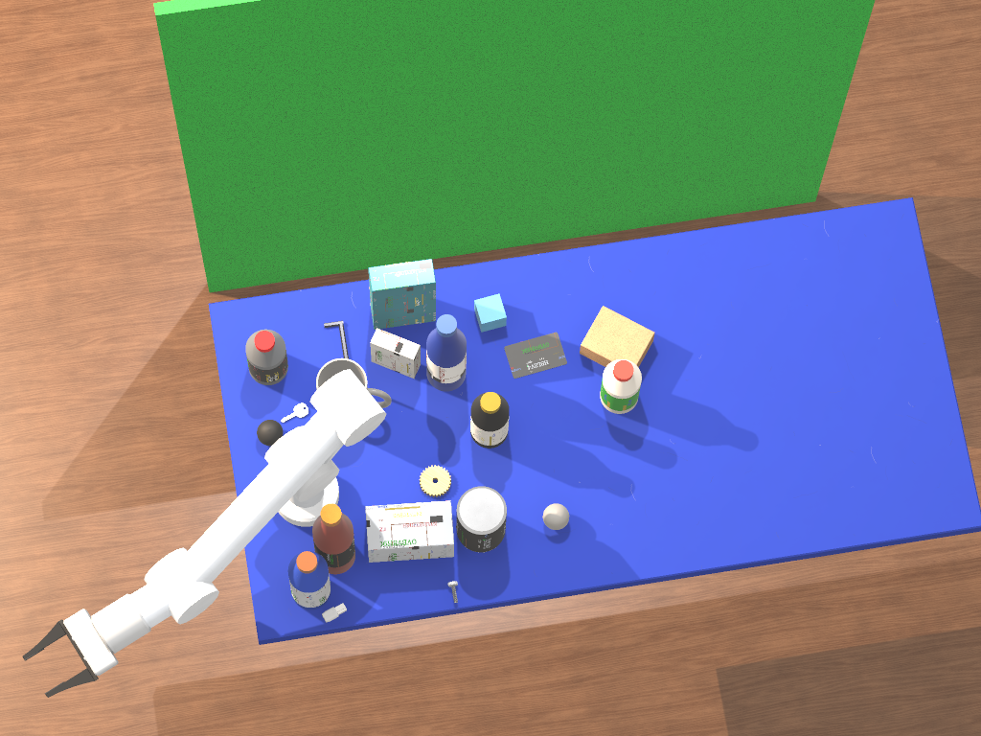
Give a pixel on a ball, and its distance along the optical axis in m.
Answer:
[556, 517], 5.060 m

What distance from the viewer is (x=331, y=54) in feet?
17.163

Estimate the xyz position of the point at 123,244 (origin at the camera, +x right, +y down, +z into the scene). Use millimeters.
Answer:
(-672, -225, 6190)

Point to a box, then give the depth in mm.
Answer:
(616, 339), 5144 mm

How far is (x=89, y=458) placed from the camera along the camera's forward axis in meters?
6.063

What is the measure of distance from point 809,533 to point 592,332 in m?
0.448

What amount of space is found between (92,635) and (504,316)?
79.8cm

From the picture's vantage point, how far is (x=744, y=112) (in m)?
5.753

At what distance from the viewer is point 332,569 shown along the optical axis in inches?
198.51

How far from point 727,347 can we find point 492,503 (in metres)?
0.471

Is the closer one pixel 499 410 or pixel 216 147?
pixel 499 410

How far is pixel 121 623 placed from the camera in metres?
4.897

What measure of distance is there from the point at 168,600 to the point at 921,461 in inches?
45.66

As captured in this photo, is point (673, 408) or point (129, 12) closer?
point (673, 408)

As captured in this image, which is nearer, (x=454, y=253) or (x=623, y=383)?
(x=623, y=383)

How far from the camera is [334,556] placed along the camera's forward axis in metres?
4.968

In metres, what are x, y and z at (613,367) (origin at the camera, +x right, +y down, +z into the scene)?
(0.184, -0.001, 5.062)

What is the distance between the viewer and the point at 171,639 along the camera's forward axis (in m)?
5.962

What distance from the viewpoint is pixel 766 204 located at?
20.368 ft
